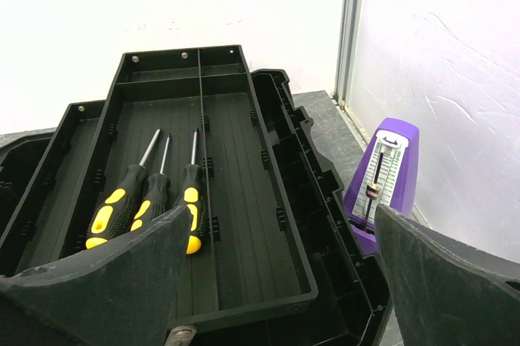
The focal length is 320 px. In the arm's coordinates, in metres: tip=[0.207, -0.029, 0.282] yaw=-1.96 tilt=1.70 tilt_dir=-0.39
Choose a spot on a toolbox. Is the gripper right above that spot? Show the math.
Toolbox: at (252, 291)
Going straight down, the gripper lands at: (287, 293)
Offset right in the picture ≈ -0.023 m
Offset up in the picture ≈ 0.001 m
Picture right, in the arm's axes = (cos(yaw), sin(yaw)) = (cos(-1.96), sin(-1.96)) = (-0.379, -0.925)
Picture up, in the arm's axes = (-sin(yaw), cos(yaw)) = (0.925, -0.379)
Move = offset right * picture right + offset up * picture up = -0.023 * (-0.379, -0.925) + 0.001 * (0.925, -0.379) = (0.010, 0.021) m
Goal = tip + move = (0.207, -0.029) + (0.010, 0.021) = (0.217, -0.008) m
Length of the move = sqrt(0.010^2 + 0.021^2) = 0.023 m
Lined up (within 0.02 m)? 0.023 >= 0.02, so no
